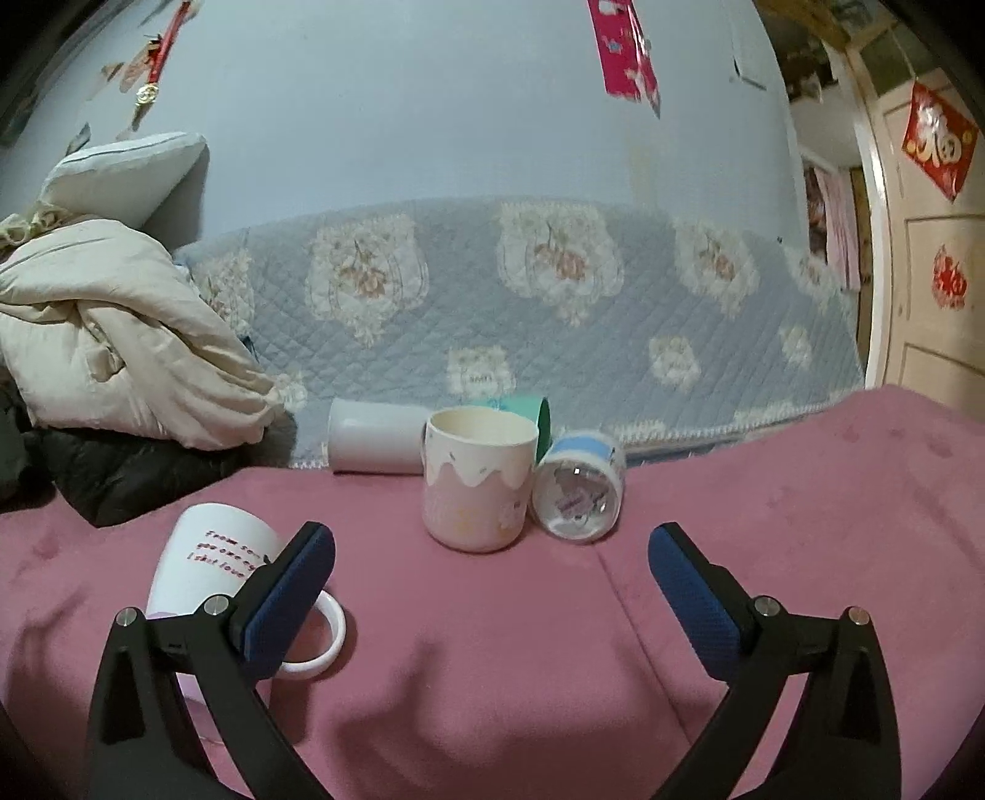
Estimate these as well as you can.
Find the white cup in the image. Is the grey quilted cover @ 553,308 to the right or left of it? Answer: right
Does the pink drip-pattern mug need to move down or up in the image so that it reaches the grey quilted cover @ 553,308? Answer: up
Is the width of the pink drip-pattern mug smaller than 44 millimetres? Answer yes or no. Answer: no
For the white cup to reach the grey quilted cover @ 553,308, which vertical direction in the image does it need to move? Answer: up
